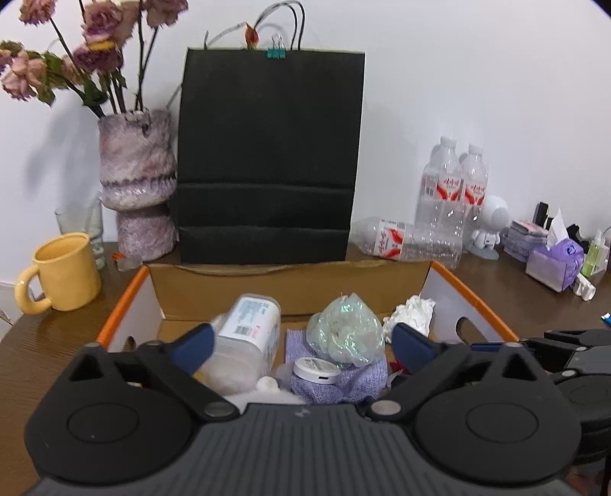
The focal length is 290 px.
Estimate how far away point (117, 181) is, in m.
0.342
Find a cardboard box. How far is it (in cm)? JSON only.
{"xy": [290, 282], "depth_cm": 29.8}
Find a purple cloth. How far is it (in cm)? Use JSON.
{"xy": [344, 382], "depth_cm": 21.4}
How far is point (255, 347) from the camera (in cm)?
19.1
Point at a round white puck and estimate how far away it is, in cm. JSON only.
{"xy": [316, 371], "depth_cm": 21.5}
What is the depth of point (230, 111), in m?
0.340
